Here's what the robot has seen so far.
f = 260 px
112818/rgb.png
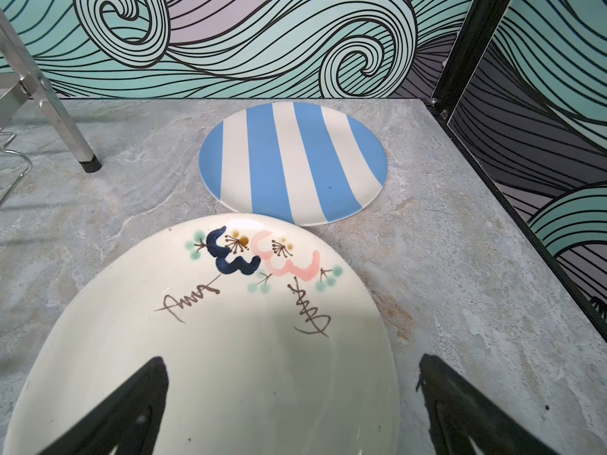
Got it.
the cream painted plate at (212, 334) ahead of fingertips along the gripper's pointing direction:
6.2 cm
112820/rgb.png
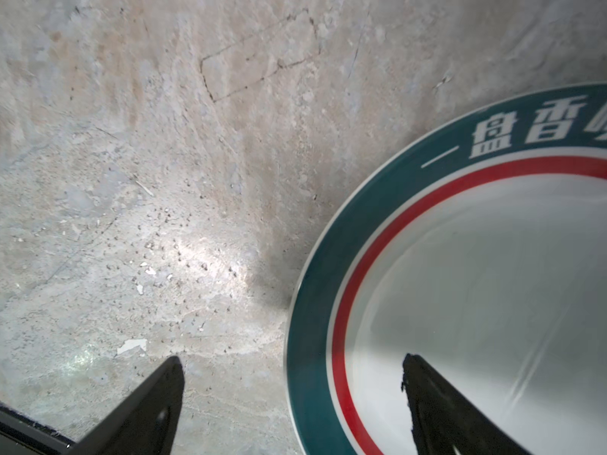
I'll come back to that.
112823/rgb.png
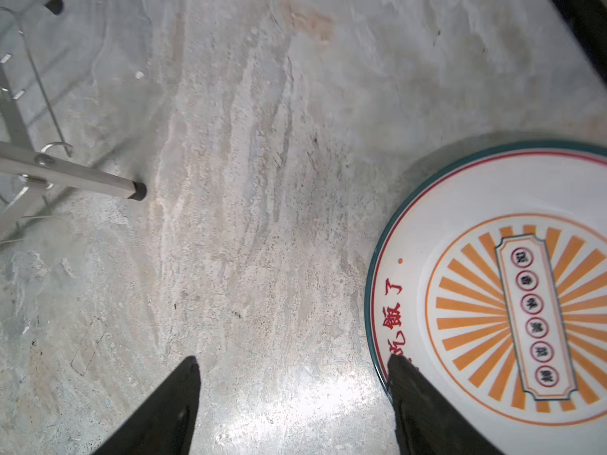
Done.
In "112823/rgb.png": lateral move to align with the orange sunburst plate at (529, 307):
15.6 cm right
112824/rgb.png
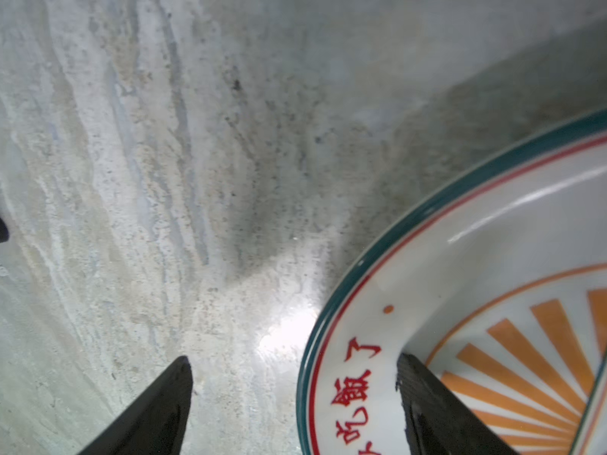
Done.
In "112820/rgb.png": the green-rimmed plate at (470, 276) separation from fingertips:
8.9 cm
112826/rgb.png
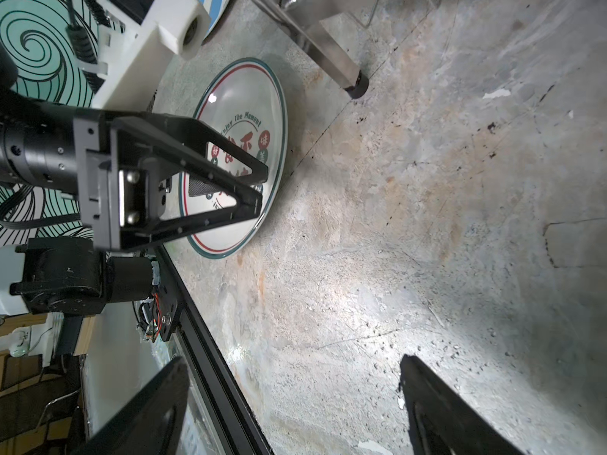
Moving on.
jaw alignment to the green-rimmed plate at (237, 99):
5.9 cm left, 7.5 cm up
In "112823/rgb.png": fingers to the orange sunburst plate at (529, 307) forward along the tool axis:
6.3 cm
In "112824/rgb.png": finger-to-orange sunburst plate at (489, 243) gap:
7.6 cm
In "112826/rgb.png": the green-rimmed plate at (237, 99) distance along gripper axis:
26.0 cm
